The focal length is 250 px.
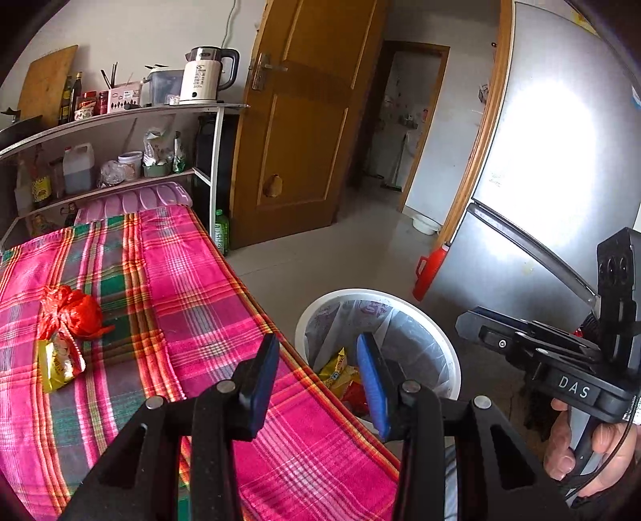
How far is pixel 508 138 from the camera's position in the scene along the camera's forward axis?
0.416m

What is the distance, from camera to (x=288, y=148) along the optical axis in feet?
3.640

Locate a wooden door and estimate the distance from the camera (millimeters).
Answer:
(305, 120), 1063 millimeters

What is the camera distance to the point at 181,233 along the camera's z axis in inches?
13.52

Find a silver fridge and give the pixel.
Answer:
[541, 180]

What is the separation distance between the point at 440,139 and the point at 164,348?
8.385 feet

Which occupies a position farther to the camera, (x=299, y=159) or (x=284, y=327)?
(x=299, y=159)

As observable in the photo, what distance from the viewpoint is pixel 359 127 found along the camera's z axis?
4.392ft

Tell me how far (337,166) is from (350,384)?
1353 millimetres

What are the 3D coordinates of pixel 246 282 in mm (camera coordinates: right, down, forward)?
(-313, 32, 1074)

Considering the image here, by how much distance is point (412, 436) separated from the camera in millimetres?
54

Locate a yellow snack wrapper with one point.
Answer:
(60, 363)

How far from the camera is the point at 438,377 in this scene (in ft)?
1.046

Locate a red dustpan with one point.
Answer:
(431,273)

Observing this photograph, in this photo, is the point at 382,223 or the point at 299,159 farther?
the point at 382,223

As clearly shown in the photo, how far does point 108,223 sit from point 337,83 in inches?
49.76

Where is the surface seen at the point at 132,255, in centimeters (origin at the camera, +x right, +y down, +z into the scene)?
(-25.9, -2.9, 27.4)

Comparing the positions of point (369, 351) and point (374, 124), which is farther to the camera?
point (374, 124)

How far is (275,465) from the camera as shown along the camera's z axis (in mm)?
135

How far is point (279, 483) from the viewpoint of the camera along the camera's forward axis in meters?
0.124

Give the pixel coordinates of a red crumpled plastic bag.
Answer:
[74, 311]

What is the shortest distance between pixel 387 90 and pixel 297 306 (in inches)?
120.74

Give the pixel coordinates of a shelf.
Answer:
[120,115]
